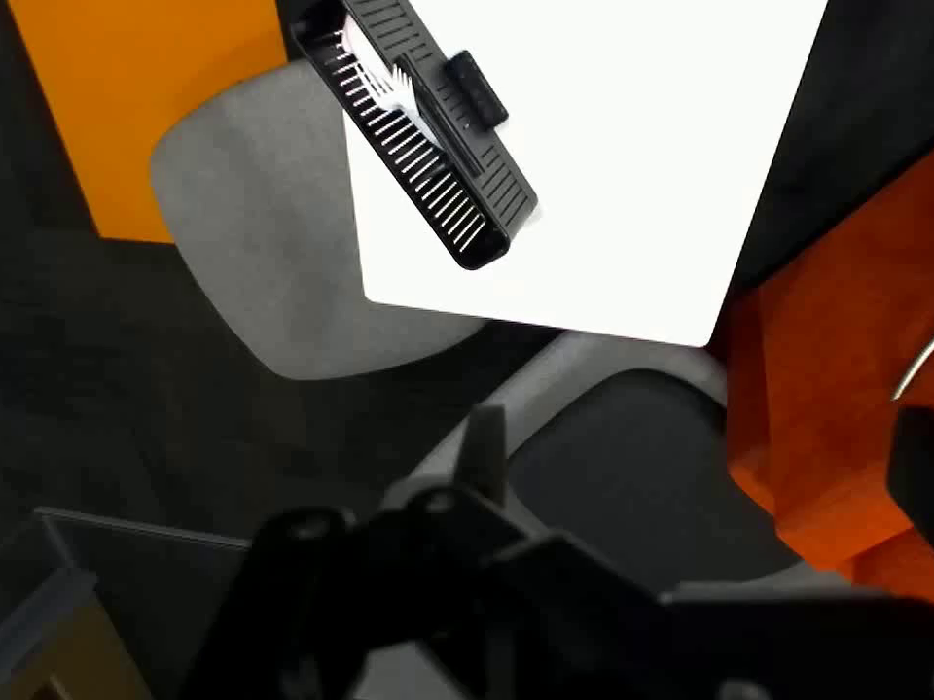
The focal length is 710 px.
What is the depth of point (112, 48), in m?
1.502
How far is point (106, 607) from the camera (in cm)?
271.0
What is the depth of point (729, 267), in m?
0.755
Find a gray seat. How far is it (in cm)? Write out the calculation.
Location: (250, 158)
Edge pixels: (207, 102), (384, 367)
Apparent size = sqrt((384 - 207)^2 + (367 - 102)^2) = 319 px
Physical size ≈ 48.7 cm
Distance from the camera = focal length * physical size / apparent size = 710 * 48.7 / 319 = 108.4 cm
